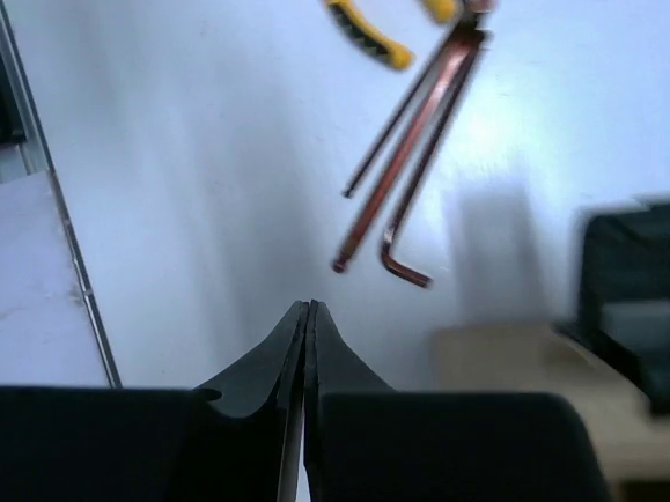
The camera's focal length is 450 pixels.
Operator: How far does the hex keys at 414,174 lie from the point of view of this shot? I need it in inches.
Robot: 11.6
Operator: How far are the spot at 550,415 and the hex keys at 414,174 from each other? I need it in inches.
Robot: 10.7
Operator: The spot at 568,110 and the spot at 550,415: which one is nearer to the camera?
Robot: spot at 550,415
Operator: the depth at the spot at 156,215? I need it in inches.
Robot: 12.6
